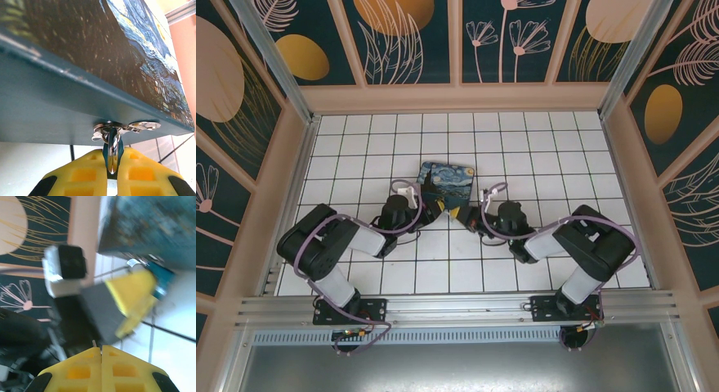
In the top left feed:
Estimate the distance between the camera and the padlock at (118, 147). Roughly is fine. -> Approx. 8 cm
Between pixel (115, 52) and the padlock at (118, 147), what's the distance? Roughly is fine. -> Approx. 4 cm
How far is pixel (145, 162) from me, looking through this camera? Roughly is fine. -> Approx. 7 cm
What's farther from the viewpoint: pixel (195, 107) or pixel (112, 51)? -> Pixel (195, 107)
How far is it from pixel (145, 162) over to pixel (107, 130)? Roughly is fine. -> Approx. 2 cm
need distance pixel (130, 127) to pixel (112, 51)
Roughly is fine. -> Approx. 4 cm
